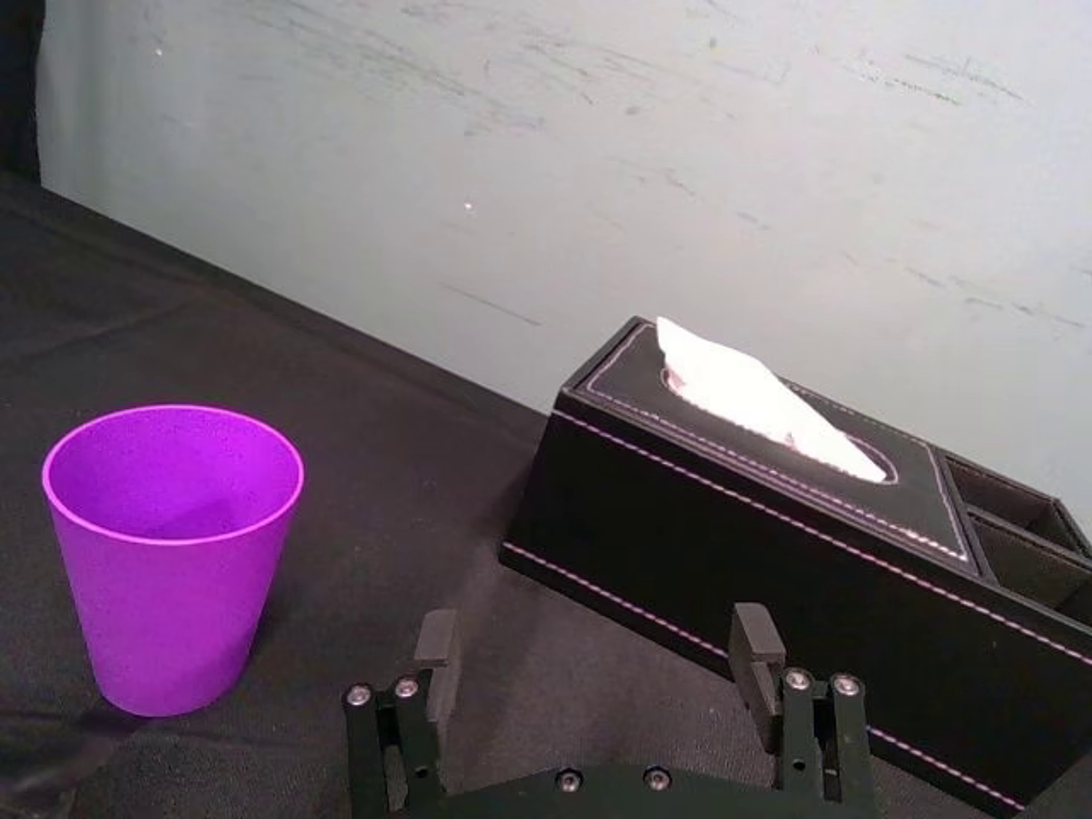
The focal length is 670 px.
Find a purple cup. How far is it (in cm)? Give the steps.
Pixel: (173, 499)
Endpoints: (154, 406), (230, 686)
Size in pixels = √((230 − 154)² + (686 − 406)²) = 290 px
True size ≈ 9.3 cm
Distance from the camera = focal length × true size ÷ size in pixels = 670 × 9.3 ÷ 290 = 21.5 cm
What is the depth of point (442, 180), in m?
0.681
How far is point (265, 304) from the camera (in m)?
0.457
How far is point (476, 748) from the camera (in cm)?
23.2
